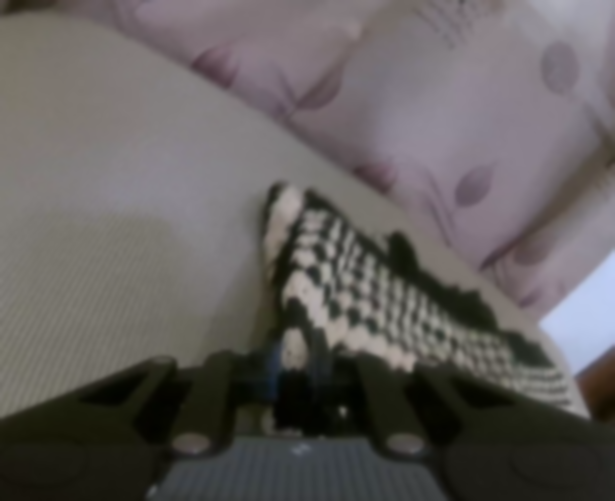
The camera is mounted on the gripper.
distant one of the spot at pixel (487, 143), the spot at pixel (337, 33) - The spot at pixel (487, 143)
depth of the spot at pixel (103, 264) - 156 mm
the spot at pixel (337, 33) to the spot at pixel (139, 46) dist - 234 mm
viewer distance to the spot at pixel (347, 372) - 98 mm
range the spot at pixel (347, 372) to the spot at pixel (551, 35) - 473 mm
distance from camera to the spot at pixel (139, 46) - 350 mm
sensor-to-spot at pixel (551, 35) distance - 312 mm
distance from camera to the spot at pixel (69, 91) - 223 mm
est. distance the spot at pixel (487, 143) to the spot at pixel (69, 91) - 485 mm
